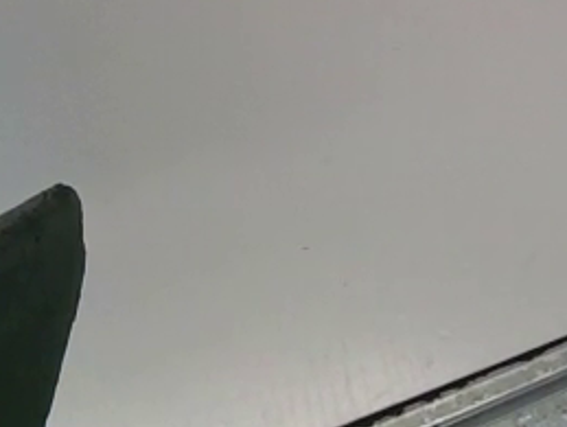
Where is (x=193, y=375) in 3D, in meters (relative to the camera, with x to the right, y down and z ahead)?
(-0.032, 0.058, 0.320)

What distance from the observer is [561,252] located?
38.6 centimetres

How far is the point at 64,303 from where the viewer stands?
14.5 cm

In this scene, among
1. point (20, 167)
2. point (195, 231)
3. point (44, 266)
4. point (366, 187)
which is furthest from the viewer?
point (366, 187)

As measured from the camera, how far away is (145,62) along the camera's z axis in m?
0.320

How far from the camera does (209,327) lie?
0.324m

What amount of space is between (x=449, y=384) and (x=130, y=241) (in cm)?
14.7

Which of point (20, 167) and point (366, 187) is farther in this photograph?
point (366, 187)

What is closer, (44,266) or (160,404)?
(44,266)

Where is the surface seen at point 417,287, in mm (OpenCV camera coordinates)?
(56, 30, 357)

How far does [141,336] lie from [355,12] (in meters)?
0.156

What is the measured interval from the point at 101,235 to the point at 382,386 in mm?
126

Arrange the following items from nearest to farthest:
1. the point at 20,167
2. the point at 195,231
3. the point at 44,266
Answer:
the point at 44,266 < the point at 20,167 < the point at 195,231

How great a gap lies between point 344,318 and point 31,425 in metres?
0.221

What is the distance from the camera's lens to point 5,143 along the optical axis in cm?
30.1

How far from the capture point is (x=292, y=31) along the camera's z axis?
343 mm

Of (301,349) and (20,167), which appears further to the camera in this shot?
(301,349)

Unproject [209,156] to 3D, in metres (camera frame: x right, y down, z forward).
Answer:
(-0.028, -0.022, 0.327)

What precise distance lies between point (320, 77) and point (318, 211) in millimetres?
55

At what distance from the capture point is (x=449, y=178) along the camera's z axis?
36.6 cm

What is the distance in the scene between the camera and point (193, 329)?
32.1 centimetres

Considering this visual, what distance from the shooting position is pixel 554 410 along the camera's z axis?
37.8cm

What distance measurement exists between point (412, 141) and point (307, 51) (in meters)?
0.060
